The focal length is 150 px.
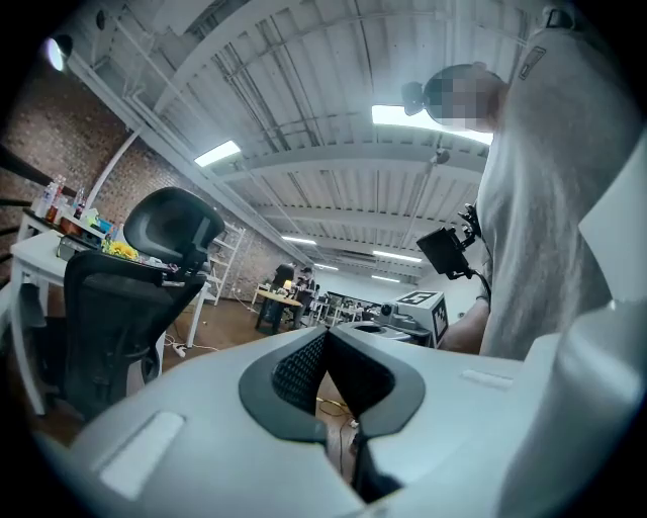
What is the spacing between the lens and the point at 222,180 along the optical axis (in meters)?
2.690

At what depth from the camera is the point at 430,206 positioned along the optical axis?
7.808 feet

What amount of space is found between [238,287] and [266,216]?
7.815 feet

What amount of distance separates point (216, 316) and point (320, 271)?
342.4cm

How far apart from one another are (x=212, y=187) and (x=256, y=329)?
3324mm

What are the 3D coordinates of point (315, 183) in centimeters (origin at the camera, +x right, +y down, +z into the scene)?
(-17.8, -139.0, 275.3)

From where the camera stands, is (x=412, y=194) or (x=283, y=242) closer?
(x=412, y=194)

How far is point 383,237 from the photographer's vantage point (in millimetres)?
4030

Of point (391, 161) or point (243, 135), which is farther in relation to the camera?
point (243, 135)

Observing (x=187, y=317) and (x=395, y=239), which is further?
(x=395, y=239)

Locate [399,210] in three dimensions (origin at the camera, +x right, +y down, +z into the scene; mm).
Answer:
(1474, -897, 2780)

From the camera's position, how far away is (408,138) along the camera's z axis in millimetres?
1405

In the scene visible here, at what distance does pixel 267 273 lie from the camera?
216.27 inches

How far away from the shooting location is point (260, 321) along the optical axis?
2782 millimetres

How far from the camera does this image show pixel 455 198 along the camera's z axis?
196.2 cm

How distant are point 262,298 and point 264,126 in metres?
5.295

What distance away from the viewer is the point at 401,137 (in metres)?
1.429
